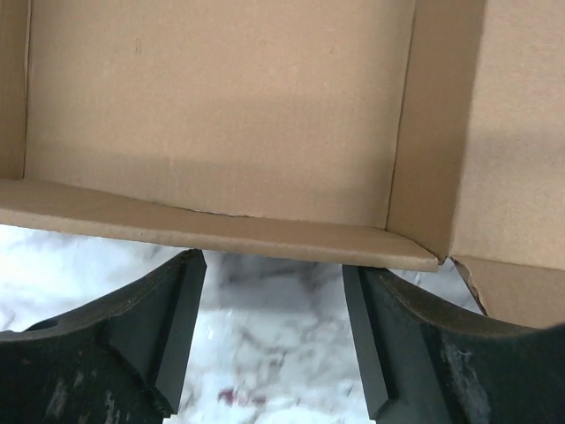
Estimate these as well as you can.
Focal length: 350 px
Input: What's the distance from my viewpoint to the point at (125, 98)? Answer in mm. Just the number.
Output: 167
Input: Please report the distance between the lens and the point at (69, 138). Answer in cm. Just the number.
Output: 16.9
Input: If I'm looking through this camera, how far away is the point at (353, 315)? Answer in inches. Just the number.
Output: 5.2
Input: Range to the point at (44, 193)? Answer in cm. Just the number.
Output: 14.3
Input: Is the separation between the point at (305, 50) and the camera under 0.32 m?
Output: Yes
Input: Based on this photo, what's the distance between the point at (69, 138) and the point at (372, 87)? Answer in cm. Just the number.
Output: 15.0
